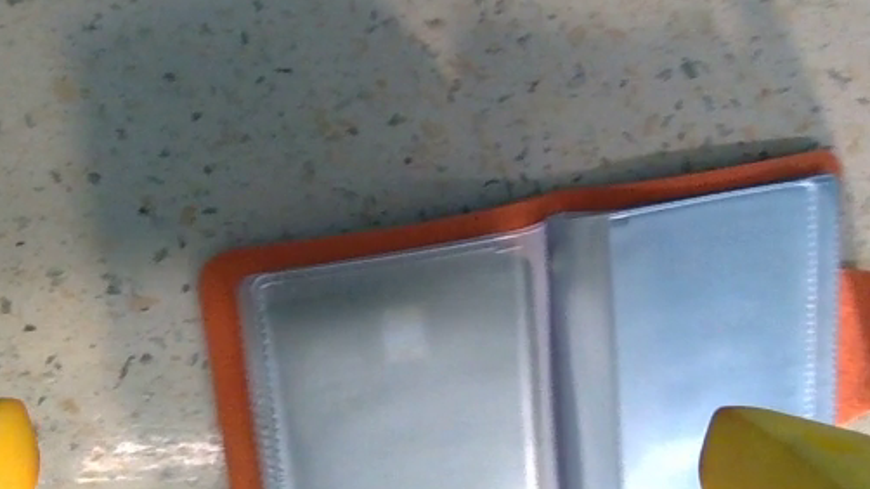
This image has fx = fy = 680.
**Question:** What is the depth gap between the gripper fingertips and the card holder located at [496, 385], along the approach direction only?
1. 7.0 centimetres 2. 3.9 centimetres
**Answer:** 2. 3.9 centimetres

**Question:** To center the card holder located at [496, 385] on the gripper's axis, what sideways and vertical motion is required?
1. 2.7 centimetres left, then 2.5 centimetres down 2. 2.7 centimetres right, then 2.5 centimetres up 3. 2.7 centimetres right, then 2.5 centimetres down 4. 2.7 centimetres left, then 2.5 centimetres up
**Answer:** 3. 2.7 centimetres right, then 2.5 centimetres down

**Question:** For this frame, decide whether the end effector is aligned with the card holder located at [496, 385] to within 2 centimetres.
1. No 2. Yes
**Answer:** 1. No

